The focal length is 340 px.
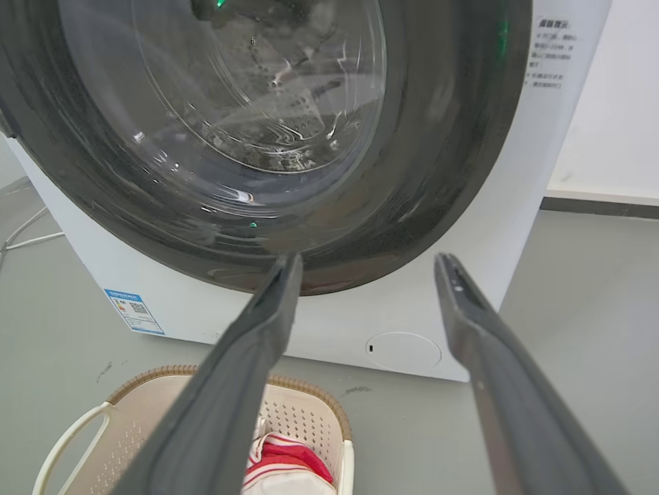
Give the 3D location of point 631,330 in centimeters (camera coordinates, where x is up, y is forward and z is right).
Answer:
(-16.1, 59.9, 58.4)

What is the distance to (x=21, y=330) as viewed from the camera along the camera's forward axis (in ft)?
2.48

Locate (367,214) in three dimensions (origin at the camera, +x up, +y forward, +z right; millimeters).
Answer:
(33, 334, 37)

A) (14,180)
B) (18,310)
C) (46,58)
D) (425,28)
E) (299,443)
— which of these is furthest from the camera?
(14,180)

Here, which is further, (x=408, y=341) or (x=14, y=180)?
(x=14, y=180)

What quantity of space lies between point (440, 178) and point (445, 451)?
42.0 centimetres

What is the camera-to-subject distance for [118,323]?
74.8 cm

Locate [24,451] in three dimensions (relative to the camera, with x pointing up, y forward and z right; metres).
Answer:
(-0.321, 0.557, -0.480)

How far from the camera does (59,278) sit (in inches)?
34.73

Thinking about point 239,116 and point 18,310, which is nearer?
point 239,116

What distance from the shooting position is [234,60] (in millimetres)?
352

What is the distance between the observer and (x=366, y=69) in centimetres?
29.0

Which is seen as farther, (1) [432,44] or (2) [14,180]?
(2) [14,180]

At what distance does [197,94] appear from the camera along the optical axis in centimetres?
38.7

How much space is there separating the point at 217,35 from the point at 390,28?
19.3 cm

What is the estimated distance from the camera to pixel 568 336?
60.5cm

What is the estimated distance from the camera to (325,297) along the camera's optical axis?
1.563 ft

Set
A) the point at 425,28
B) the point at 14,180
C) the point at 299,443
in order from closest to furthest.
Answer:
the point at 425,28, the point at 299,443, the point at 14,180

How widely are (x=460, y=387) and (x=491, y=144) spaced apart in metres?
0.45

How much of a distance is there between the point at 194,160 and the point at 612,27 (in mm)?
830

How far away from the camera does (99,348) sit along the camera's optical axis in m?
0.70

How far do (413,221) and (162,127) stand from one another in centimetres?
30.9

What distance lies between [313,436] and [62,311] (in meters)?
0.66
